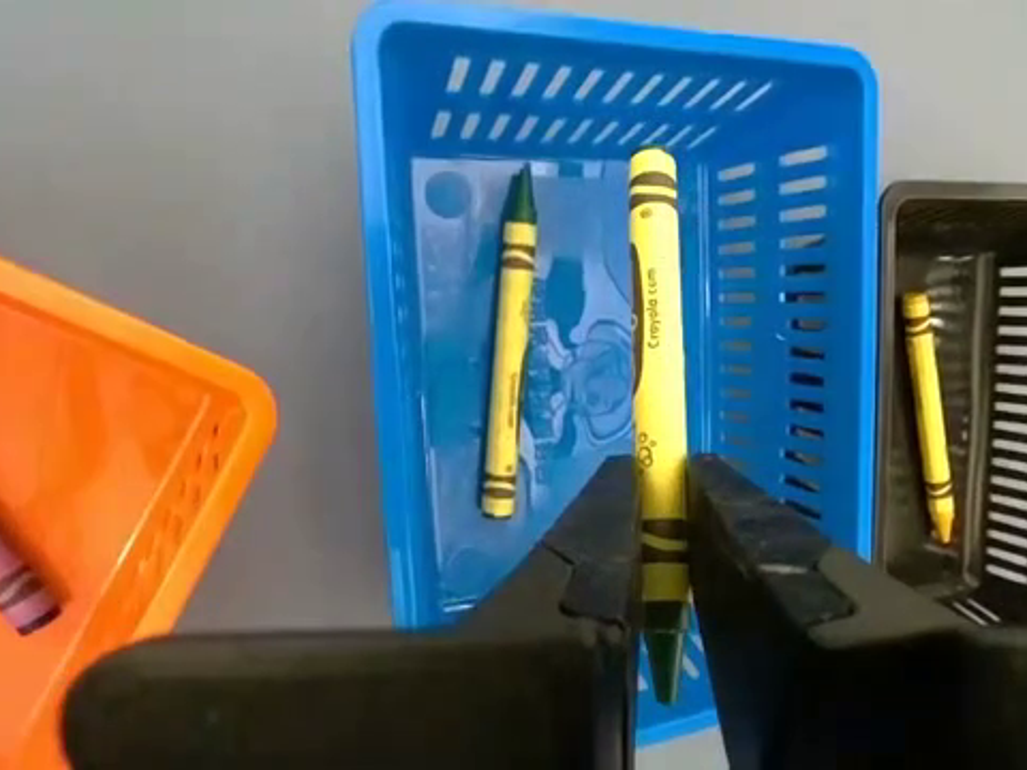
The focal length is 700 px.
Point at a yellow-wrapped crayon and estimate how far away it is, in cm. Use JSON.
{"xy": [653, 321], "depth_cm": 11.0}
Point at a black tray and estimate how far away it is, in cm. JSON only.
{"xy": [1025, 214], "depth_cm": 20.0}
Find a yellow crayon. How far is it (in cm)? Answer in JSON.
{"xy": [925, 418], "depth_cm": 24.0}
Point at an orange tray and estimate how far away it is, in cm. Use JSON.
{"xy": [105, 407], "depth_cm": 15.7}
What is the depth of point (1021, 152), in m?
0.252
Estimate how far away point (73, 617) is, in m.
0.159
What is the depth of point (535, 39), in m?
0.131
